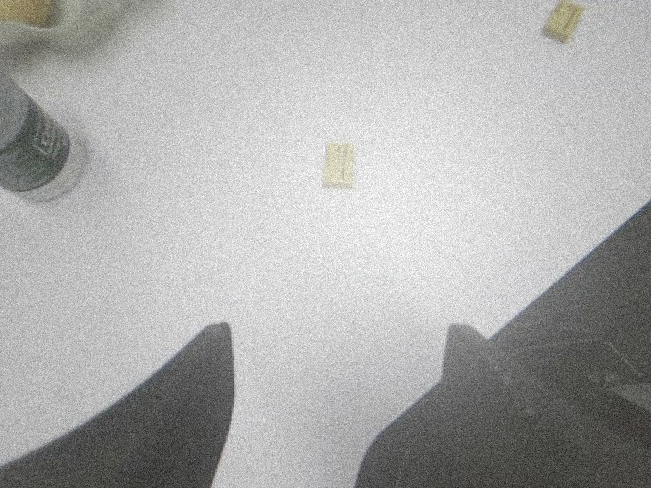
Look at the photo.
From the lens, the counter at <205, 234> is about 14.1 in away.
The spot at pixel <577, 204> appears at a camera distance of 14.1 in.
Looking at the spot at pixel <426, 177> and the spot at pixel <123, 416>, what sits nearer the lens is the spot at pixel <123, 416>.
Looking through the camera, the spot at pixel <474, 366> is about 3.8 in away.
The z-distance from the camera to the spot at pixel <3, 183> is 13.0 in.
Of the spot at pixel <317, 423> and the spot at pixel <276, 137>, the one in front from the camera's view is the spot at pixel <317, 423>.
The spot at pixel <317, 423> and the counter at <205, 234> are 5.9 in apart.
